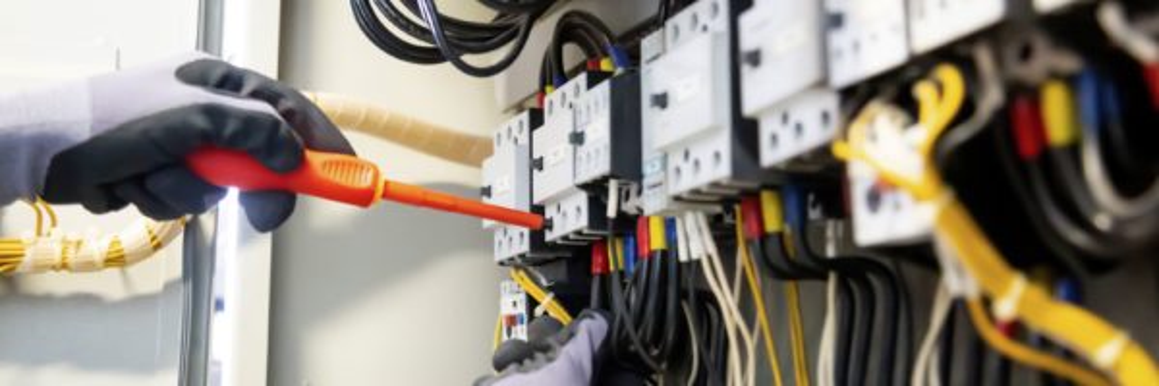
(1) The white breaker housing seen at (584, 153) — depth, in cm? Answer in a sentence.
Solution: The camera is separated from the white breaker housing seen at (584, 153) by 85.1 cm.
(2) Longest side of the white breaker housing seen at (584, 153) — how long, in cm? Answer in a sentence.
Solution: Measured along its longest side, the white breaker housing seen at (584, 153) is about 9.4 cm.
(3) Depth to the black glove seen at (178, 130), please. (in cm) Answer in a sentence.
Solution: The distance between the lens and the black glove seen at (178, 130) is 76.5 cm.
